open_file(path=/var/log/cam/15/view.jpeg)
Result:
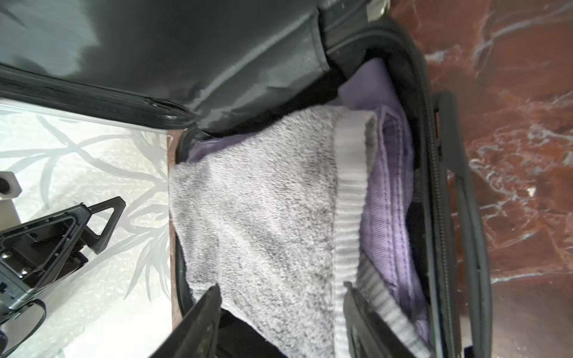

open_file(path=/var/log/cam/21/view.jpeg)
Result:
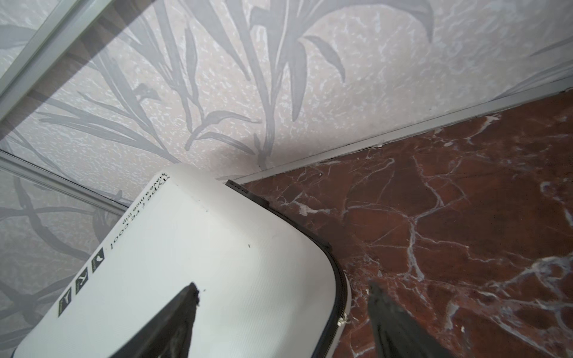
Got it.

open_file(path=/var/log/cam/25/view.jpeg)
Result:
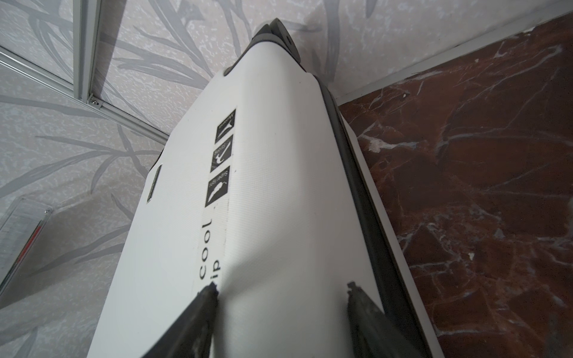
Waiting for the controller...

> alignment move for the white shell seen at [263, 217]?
7 mm left, then 26 mm up.
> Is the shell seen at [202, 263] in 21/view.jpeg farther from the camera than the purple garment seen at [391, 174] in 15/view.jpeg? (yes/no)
Yes.
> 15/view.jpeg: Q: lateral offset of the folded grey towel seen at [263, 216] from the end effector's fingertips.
13 mm left.
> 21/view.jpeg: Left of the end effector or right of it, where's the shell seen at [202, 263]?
Left.
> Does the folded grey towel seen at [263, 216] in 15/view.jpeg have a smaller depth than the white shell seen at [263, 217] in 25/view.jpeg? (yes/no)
No.
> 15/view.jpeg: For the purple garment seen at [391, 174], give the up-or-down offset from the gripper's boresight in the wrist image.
28 mm up.
